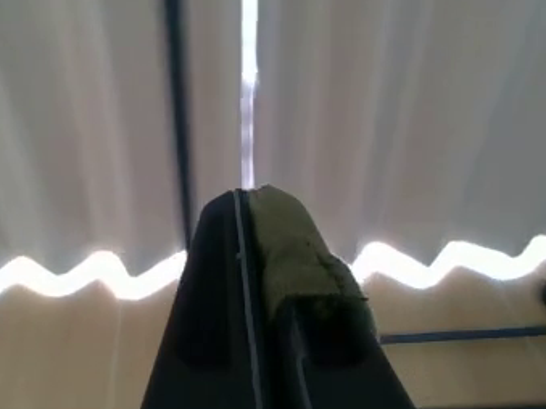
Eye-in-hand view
At what distance from the camera does the surface at <206, 123> appear? Roughly 81.3 centimeters
What's the z-distance of the surface at <197, 71> from the camera? Roughly 76.4 centimeters
Need the closer of the surface at <306, 92> and the surface at <161, 263> to the camera. The surface at <306, 92>
How far does the camera sit from the surface at <287, 23>? Roughly 72.5 centimeters
Give an estimate of the distance between the surface at <306, 92> and the surface at <206, 123>. Roughly 15.8 centimeters
From where this photo was taken, how far away is the surface at <540, 226>? Roughly 104.3 centimeters
distance from camera to the surface at <522, 279>? Roughly 106.2 centimeters
